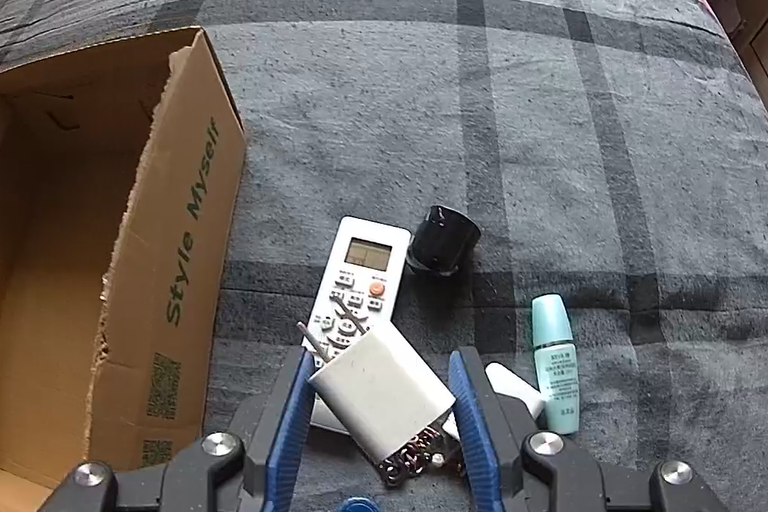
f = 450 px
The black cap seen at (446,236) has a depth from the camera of 10.5 in.
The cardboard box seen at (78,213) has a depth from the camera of 12.0 in.
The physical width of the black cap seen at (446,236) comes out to 1.3 in.
